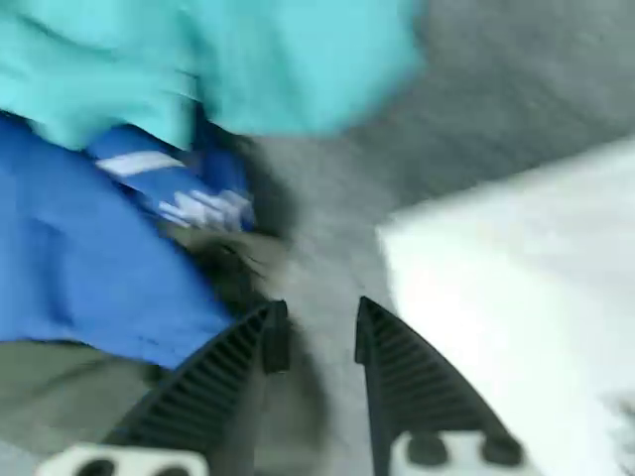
Please tell me the depth of pixel (288,429) as seen from the camera. (in cm) Round it.
=> 19 centimeters
Please tell me the depth of pixel (102,59) as seen from the camera. (in cm) Round it.
=> 15 centimeters
Please tell me the depth of the dark shirt near (61,396) as seen from the camera. (in cm) Round it.
=> 18 centimeters
Please tell me the depth of the blue shirt near (69,258) as seen from the camera. (in cm) Round it.
=> 16 centimeters
